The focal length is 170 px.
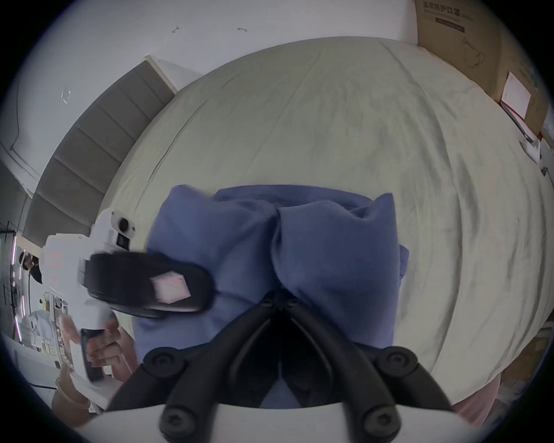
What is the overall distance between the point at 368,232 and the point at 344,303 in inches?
1.78

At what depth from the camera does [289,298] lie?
0.312 ft

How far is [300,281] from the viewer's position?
0.327ft

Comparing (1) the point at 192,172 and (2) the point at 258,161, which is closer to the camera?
(2) the point at 258,161

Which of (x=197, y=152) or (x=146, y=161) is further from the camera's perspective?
(x=146, y=161)

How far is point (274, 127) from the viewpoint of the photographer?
204 millimetres

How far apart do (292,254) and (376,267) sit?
0.175ft

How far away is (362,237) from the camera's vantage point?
0.308 feet

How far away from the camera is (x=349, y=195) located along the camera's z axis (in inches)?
5.11

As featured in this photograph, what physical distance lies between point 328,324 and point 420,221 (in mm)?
113

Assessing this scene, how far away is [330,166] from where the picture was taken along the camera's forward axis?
153mm

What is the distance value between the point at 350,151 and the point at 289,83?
0.23 metres

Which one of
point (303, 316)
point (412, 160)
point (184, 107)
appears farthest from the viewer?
point (184, 107)

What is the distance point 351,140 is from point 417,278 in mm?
148

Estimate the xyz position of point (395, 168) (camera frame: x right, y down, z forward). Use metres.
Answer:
(0.113, -0.050, 0.129)

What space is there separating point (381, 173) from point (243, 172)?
14.6 centimetres

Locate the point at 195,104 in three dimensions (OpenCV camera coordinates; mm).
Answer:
(-245, -354, 390)

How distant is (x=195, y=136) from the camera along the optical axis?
274mm

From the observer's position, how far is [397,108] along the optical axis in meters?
0.16

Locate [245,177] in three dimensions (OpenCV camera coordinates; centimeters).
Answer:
(-3.5, -4.9, 18.2)

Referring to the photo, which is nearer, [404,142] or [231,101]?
[404,142]

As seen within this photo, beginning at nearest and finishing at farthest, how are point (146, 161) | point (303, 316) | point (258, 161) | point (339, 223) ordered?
point (303, 316) → point (339, 223) → point (258, 161) → point (146, 161)

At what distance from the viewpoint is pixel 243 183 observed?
7.05 inches
